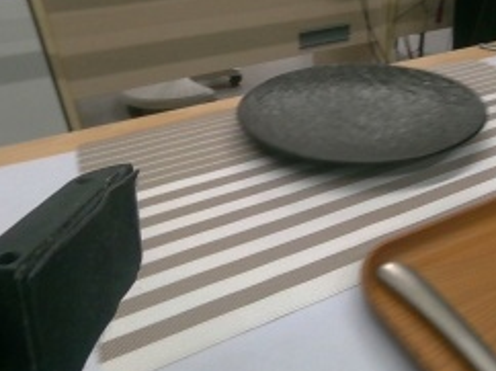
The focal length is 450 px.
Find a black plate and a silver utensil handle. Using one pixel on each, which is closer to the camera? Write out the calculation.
Black plate: pixel (337, 113), depth ≈ 39.2 cm
Silver utensil handle: pixel (400, 277), depth ≈ 21.7 cm
Depths: 21.7 < 39.2
Closer: silver utensil handle
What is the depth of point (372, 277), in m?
0.218
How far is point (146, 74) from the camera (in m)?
1.387
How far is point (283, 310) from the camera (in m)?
0.215
